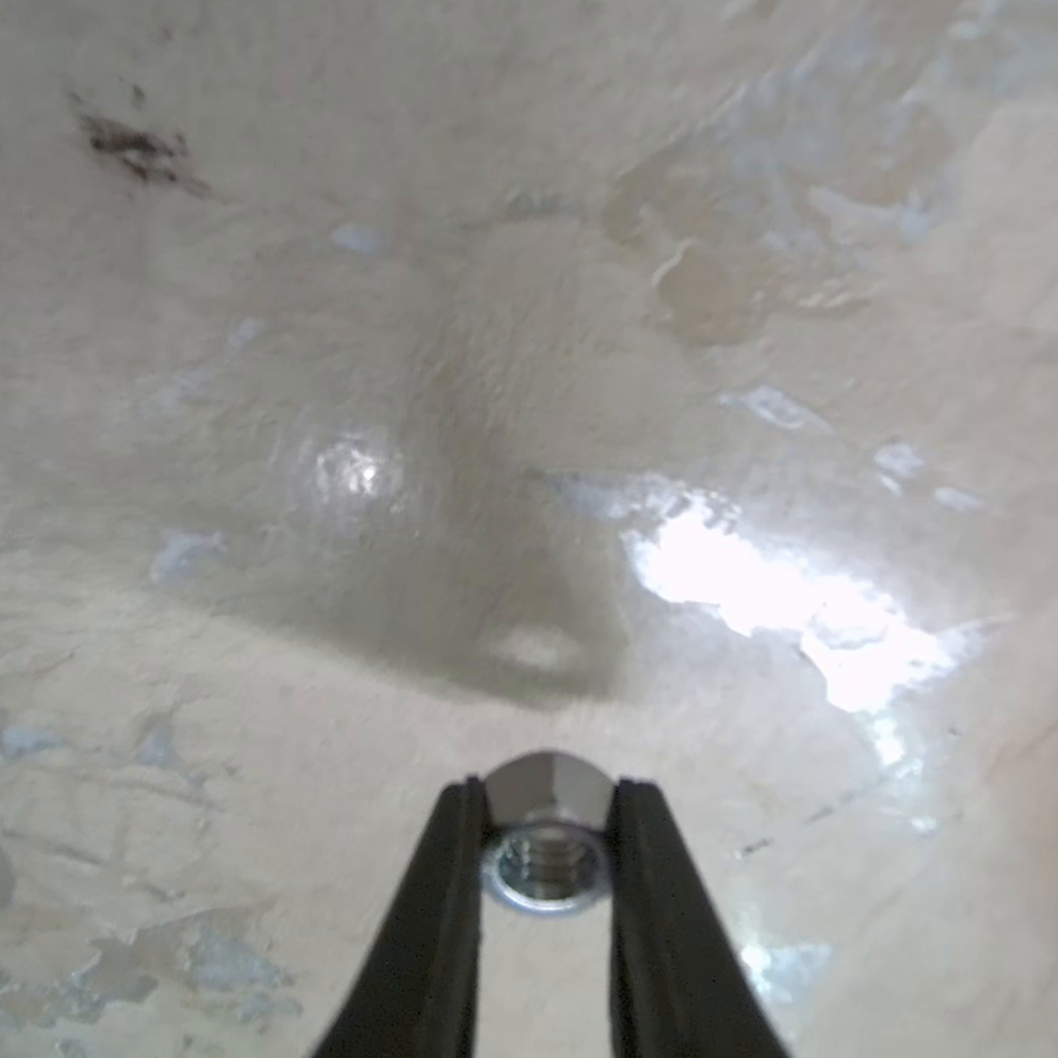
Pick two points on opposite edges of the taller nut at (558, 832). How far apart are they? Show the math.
Actual span ≈ 1.3 cm
Edge pixels: (497, 831), (601, 834)
Span in the image = √((601 − 497)² + (834 − 831)²) = 104 px
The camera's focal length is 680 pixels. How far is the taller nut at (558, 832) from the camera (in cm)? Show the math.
Distance = focal length × actual span ÷ span in the image = 680 × 1.3 ÷ 104 = 8.5 cm
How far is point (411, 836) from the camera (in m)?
0.117
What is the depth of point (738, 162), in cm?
7.7
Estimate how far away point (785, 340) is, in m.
0.084
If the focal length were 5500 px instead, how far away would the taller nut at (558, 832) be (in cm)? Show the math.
Distance = focal length × actual span ÷ span in the image = 5500 × 1.3 ÷ 104 = 68.8 cm
